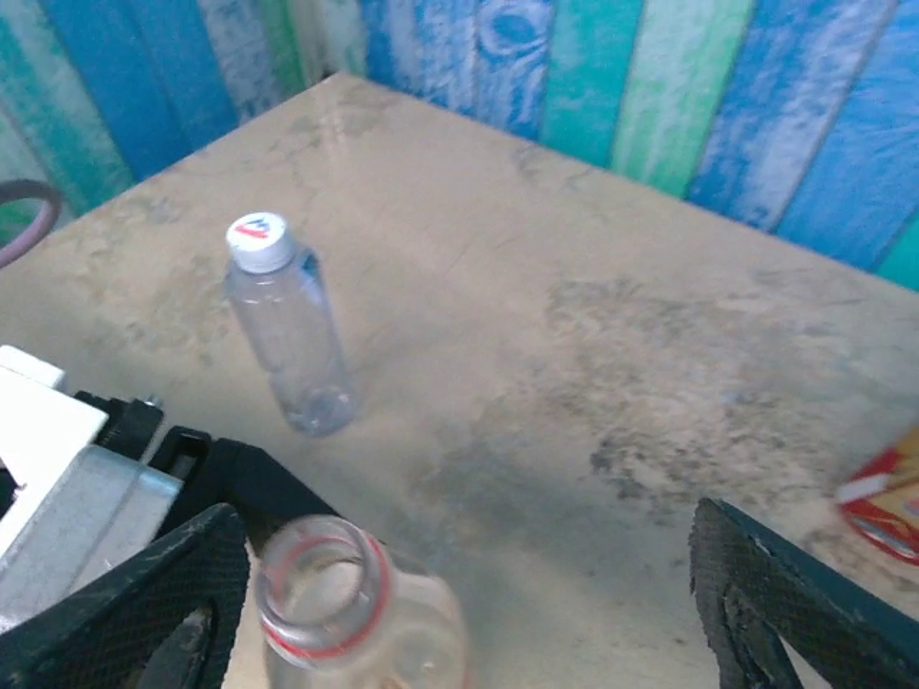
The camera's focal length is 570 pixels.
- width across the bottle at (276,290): 5 cm
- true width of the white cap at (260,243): 3 cm
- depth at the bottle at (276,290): 31 cm
